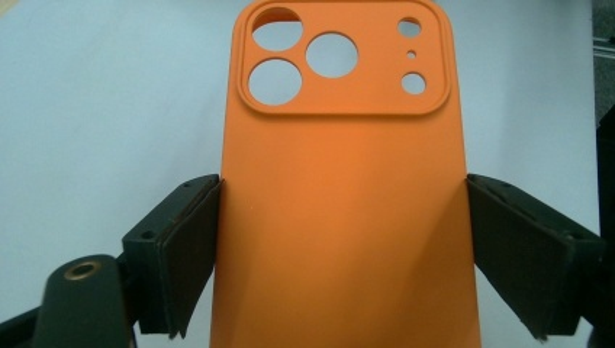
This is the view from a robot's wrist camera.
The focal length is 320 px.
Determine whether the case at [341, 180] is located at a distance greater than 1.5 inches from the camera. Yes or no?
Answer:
Yes.
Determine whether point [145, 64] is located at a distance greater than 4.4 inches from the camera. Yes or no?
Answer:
Yes.
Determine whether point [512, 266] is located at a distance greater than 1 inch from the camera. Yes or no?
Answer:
Yes.
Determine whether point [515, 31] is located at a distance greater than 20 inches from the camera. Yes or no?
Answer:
No.
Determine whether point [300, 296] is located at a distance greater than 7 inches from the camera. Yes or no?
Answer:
No.
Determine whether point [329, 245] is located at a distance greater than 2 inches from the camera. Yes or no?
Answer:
Yes.
